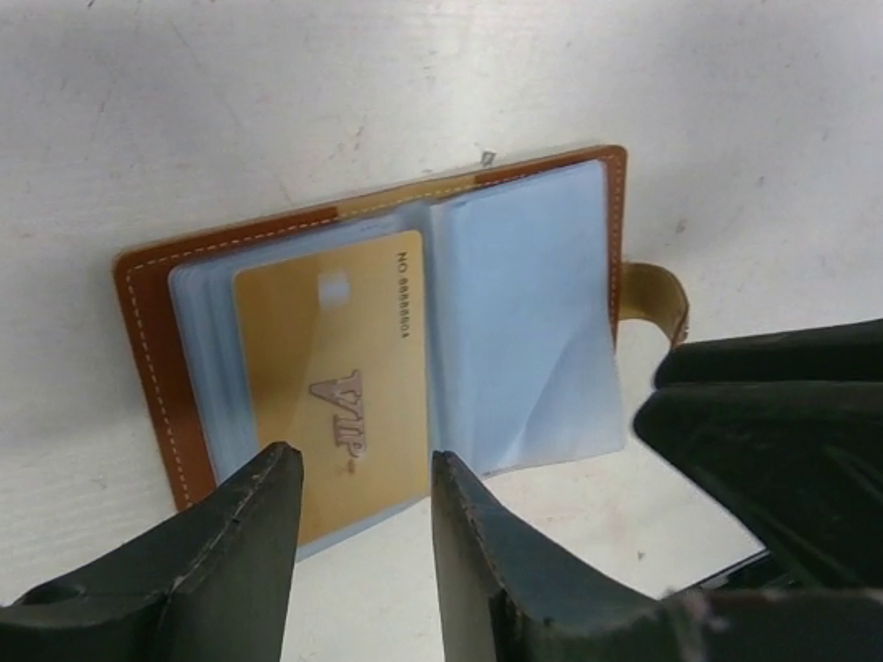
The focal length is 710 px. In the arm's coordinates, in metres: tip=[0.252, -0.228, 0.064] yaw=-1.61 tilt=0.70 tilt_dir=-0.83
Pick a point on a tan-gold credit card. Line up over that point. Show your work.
Tan-gold credit card: at (335, 391)
Where the gripper would land: (282, 388)
Offset right in the image ≈ 0.016 m
Offset up in the image ≈ -0.004 m
Image right, in the arm's axes = (cos(yaw), sin(yaw)) = (cos(-1.61), sin(-1.61)) = (-0.039, -0.999)
Image up, in the arm's axes = (-sin(yaw), cos(yaw)) = (0.999, -0.039)
Move = offset right * image right + offset up * image up = 0.016 * (-0.039, -0.999) + (-0.004) * (0.999, -0.039) = (-0.005, -0.016) m
Goal = tip + move = (0.252, -0.228) + (-0.005, -0.016) = (0.247, -0.244) m
Distance to move = sqrt((-0.005)^2 + (-0.016)^2) = 0.017 m
Lined up already (within 0.02 m)? 0.017 < 0.02, so yes
